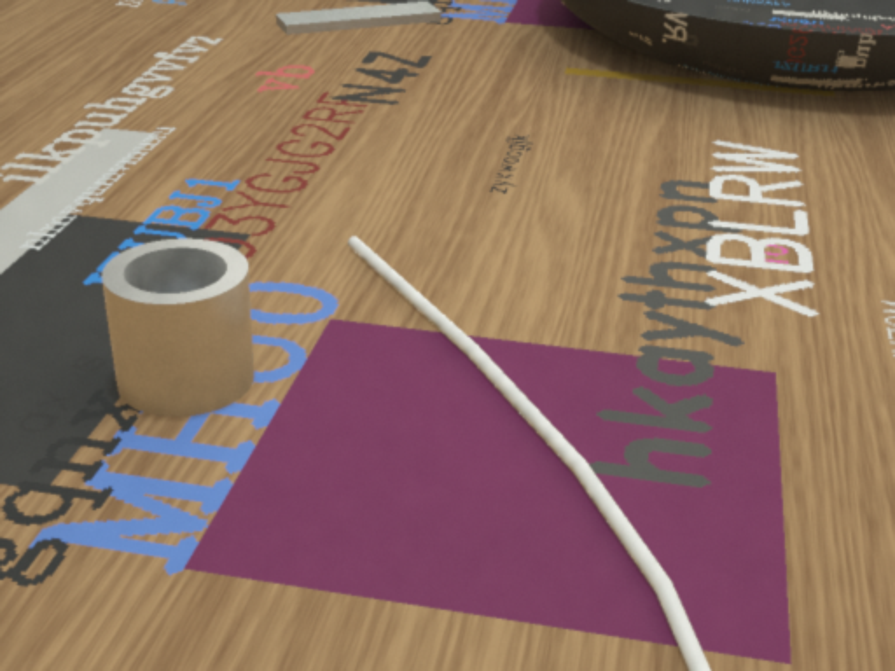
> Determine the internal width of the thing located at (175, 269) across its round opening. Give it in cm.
2.3 centimetres
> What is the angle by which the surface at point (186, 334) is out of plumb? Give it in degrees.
0 deg
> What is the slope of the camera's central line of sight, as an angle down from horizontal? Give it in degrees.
30 deg
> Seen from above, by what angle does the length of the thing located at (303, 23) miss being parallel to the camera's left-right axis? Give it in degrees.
21 deg
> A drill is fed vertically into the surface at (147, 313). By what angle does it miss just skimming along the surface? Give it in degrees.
0 deg
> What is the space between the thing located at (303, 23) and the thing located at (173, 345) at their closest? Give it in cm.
26.8 centimetres
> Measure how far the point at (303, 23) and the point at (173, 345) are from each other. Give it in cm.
30.3 centimetres
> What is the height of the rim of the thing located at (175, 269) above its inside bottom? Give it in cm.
2.5 centimetres
